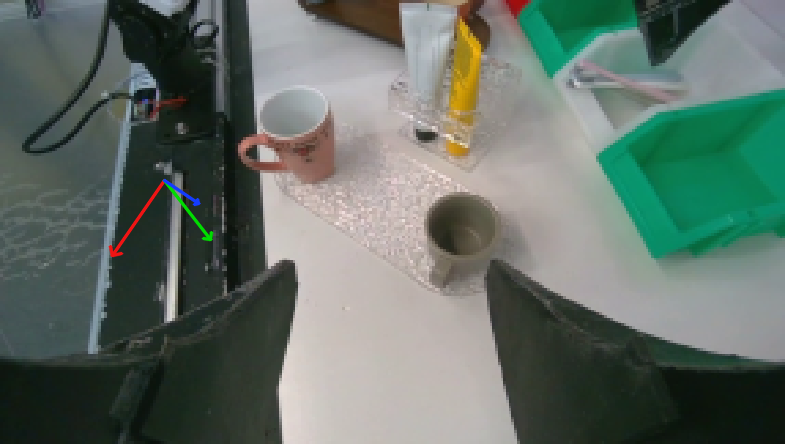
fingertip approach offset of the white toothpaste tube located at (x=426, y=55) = 272mm.
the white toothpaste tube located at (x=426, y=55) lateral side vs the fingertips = Right.
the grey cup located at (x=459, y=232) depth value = 391mm.
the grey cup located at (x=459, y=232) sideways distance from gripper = Right: 64mm.
